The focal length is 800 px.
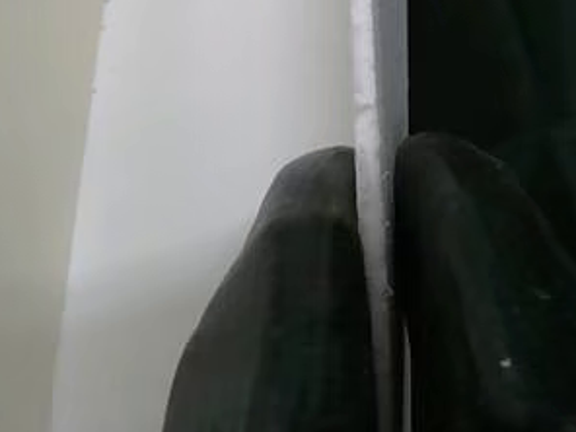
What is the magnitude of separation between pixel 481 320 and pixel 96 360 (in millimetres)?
97

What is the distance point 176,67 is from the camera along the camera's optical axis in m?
0.163

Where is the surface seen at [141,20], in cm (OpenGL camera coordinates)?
(-3.2, 4.3, -17.1)

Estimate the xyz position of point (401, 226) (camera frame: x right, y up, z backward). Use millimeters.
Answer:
(11, -1, -80)

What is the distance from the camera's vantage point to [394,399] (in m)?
0.078

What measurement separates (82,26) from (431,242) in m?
0.120

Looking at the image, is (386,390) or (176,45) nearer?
(386,390)

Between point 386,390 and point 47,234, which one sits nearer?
point 386,390

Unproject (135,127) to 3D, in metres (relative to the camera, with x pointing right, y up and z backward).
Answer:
(-0.031, 0.018, -0.162)

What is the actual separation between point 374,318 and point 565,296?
0.019m

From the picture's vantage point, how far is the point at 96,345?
14.7 centimetres

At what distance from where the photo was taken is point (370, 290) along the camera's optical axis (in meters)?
0.079

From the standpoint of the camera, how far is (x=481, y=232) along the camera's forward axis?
6.9 centimetres

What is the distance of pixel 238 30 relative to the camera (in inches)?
6.31

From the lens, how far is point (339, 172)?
83 millimetres

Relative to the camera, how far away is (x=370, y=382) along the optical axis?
0.065 meters

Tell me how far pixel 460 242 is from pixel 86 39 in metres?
0.122

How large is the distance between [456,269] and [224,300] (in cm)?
2.0

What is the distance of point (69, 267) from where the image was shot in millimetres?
153

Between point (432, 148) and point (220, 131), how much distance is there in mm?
78

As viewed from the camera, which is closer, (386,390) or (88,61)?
(386,390)
